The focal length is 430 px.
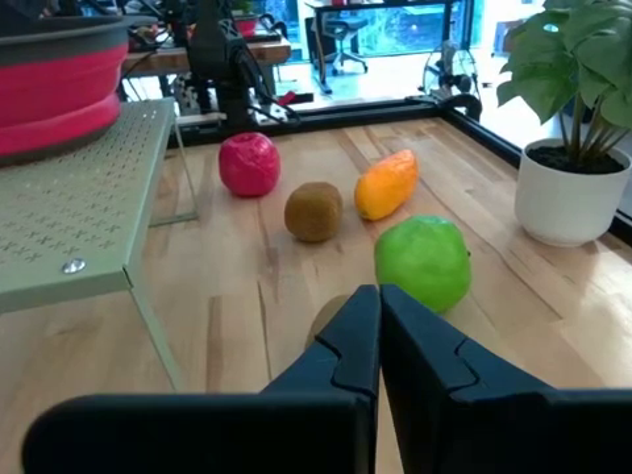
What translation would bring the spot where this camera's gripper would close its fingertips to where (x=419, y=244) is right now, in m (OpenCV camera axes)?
(0.058, -0.013, 0.200)

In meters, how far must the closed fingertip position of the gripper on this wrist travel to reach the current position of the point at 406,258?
0.206

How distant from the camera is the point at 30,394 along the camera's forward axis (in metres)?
0.310

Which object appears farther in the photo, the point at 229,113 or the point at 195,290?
the point at 229,113

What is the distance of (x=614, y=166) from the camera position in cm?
37.2

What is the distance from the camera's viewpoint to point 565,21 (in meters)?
0.303

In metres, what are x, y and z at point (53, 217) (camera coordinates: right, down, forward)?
(-0.141, -0.010, 0.239)

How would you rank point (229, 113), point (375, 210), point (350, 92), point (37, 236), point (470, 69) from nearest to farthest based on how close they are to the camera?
point (37, 236)
point (375, 210)
point (229, 113)
point (470, 69)
point (350, 92)

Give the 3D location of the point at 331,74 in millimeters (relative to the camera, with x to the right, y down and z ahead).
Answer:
(165, -1697, 4447)

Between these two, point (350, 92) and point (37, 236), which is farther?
point (350, 92)

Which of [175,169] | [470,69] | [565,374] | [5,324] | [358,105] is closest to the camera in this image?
[565,374]

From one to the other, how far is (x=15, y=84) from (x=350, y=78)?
4422 mm

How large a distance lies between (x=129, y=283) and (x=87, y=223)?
5.8 centimetres

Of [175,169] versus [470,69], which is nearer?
[175,169]

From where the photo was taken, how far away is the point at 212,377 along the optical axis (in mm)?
310

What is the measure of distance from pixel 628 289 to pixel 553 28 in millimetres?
224

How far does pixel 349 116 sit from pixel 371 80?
3.697 m

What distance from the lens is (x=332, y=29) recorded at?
167.83 inches

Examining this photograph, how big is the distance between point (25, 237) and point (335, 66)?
457.8cm

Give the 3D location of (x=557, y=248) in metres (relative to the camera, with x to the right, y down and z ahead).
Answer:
(0.237, 0.011, 0.403)

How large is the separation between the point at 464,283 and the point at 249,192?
12.07 inches

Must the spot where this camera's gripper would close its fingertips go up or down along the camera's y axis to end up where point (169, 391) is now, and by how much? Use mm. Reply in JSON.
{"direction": "down", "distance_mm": 89}

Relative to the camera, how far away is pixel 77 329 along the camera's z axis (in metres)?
0.362

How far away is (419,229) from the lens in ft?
1.038

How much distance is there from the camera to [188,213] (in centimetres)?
52.4

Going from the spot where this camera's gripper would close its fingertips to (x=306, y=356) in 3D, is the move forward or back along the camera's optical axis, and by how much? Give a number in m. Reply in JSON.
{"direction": "back", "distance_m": 0.038}

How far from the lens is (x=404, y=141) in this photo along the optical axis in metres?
0.679
